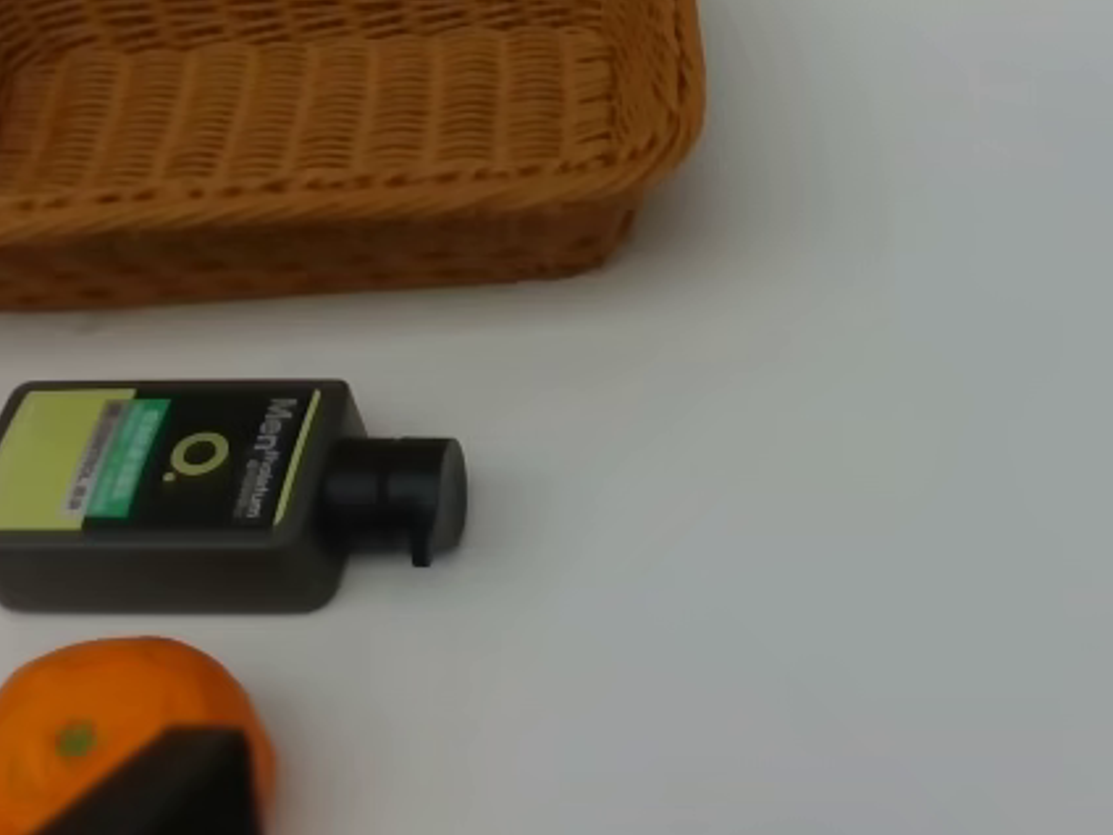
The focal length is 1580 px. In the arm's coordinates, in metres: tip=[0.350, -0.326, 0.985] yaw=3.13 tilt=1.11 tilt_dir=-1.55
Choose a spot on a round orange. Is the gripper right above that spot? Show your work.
Round orange: at (87, 705)
Going straight down, the gripper lands: below the image
Offset right in the image: about -0.166 m
Offset up in the image: about 0.133 m
Image right, in the arm's axes = (cos(yaw), sin(yaw)) = (cos(3.13), sin(3.13)) = (-1.000, 0.012)
Image up, in the arm's axes = (-sin(yaw), cos(yaw)) = (-0.012, -1.000)
Move = offset right * image right + offset up * image up = -0.166 * (-1.000, 0.012) + 0.133 * (-0.012, -1.000) = (0.164, -0.135) m
New position = tip + move = (0.350, -0.326) + (0.164, -0.135) = (0.514, -0.461) m
Length of the move = sqrt(0.164^2 + (-0.135)^2) = 0.212 m
Lined up (within 0.02 m)? 0.212 >= 0.02, so no
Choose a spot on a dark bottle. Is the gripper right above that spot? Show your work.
Dark bottle: at (116, 497)
Going straight down, the gripper lands: below the image
Offset right in the image: about -0.181 m
Offset up in the image: about 0.205 m
Image right, in the arm's axes = (cos(yaw), sin(yaw)) = (cos(3.13), sin(3.13)) = (-1.000, 0.012)
Image up, in the arm's axes = (-sin(yaw), cos(yaw)) = (-0.012, -1.000)
Move = offset right * image right + offset up * image up = -0.181 * (-1.000, 0.012) + 0.205 * (-0.012, -1.000) = (0.179, -0.207) m
New position = tip + move = (0.350, -0.326) + (0.179, -0.207) = (0.529, -0.533) m
Length of the move = sqrt(0.179^2 + (-0.207)^2) = 0.274 m
Lined up (within 0.02 m)? 0.274 >= 0.02, so no
